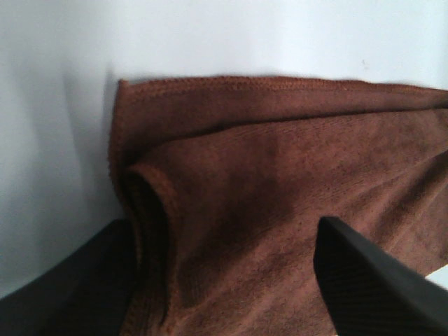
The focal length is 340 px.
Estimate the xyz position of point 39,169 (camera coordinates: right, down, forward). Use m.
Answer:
(-0.056, 0.005, 0.105)

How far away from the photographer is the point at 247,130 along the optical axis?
142 millimetres

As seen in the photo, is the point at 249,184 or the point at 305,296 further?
the point at 305,296

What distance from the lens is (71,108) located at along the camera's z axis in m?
0.108

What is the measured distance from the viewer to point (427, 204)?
0.244 m

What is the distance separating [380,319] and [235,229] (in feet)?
0.236

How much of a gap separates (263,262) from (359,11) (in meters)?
0.138

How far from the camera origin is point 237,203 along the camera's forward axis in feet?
0.468

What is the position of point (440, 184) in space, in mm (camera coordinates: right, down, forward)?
(154, 23, 246)

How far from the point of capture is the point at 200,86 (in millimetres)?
130

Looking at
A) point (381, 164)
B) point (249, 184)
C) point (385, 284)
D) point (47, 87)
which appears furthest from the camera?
point (381, 164)

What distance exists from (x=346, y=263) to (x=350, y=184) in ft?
0.321

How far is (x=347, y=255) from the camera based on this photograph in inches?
3.71

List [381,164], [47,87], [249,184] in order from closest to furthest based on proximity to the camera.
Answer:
[47,87] → [249,184] → [381,164]

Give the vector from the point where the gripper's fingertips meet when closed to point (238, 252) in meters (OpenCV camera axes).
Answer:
(0.007, 0.009, 0.021)

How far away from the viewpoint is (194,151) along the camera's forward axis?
0.404 ft

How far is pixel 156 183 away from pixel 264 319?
0.104m

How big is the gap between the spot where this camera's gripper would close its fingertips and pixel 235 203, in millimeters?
24

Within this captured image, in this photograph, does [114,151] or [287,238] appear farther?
[287,238]

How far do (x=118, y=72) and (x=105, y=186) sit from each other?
3.8 centimetres

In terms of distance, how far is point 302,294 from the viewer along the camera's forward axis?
0.600ft

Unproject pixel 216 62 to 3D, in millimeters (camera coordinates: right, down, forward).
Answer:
(-3, -36, 136)

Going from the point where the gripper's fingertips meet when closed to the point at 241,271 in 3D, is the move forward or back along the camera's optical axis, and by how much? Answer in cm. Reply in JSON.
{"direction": "forward", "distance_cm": 2.8}

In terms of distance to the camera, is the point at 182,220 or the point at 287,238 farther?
the point at 287,238

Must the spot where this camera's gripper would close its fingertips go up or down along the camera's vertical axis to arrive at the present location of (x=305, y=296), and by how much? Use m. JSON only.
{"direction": "down", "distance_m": 0.045}

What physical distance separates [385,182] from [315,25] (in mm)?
106

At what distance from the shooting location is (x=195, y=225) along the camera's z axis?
12.4cm
